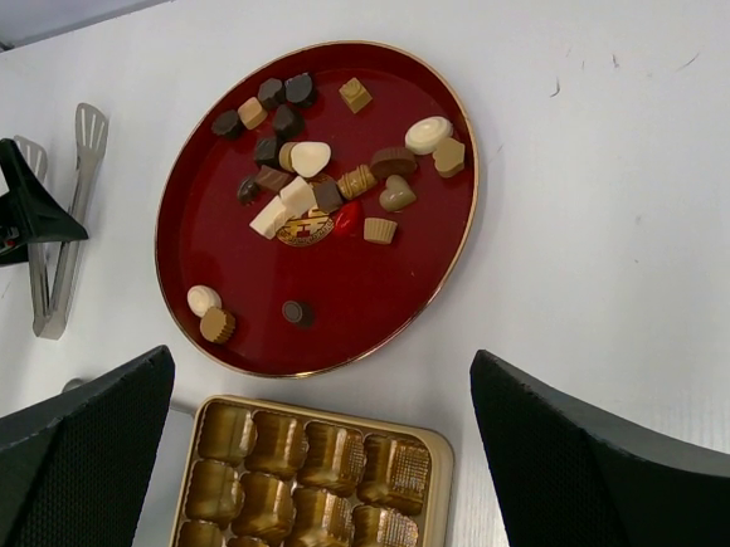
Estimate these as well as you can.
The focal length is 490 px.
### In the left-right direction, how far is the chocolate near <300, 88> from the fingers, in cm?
left by 2.6 centimeters

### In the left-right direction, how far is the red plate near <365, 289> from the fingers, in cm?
right by 3.1 centimeters

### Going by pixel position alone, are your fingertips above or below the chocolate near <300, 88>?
below

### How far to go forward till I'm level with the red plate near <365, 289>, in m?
approximately 0.176 meters

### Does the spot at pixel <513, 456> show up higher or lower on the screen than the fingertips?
lower

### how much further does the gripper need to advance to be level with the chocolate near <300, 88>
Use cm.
approximately 35.9 centimeters

